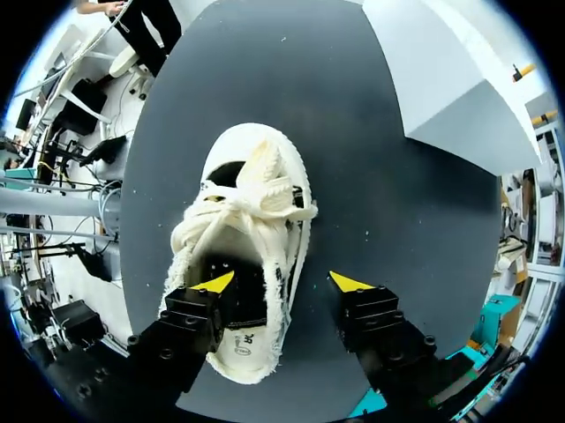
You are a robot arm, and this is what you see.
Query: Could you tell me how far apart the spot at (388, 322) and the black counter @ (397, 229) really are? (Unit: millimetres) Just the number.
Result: 150
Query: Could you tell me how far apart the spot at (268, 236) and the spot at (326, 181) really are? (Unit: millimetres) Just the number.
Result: 108
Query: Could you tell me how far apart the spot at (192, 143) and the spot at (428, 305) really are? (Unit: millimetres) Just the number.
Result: 376
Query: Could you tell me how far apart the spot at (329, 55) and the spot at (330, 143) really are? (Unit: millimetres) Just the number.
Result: 146
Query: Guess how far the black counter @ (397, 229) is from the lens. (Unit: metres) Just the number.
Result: 0.182
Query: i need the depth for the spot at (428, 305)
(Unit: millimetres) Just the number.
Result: 177
